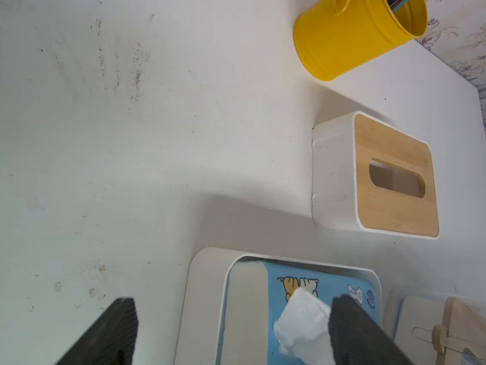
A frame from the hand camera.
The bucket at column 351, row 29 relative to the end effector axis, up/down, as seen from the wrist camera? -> 0.053 meters up relative to the gripper axis.
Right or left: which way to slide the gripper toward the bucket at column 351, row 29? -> It's right for the bucket at column 351, row 29.
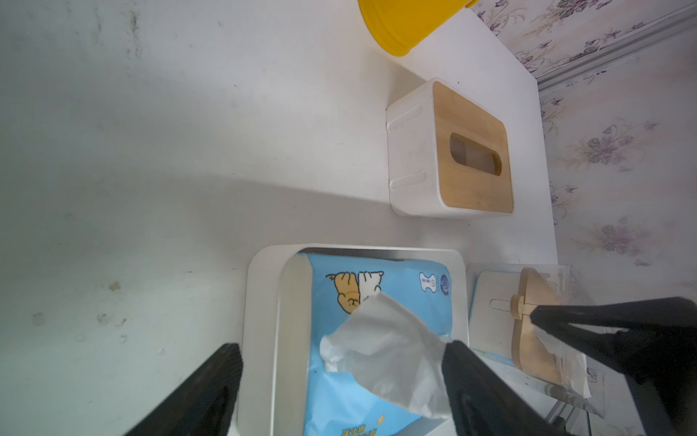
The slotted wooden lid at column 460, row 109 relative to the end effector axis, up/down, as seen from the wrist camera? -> 0.065 meters up relative to the gripper axis.
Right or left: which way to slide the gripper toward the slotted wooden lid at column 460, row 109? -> It's right for the slotted wooden lid at column 460, row 109.
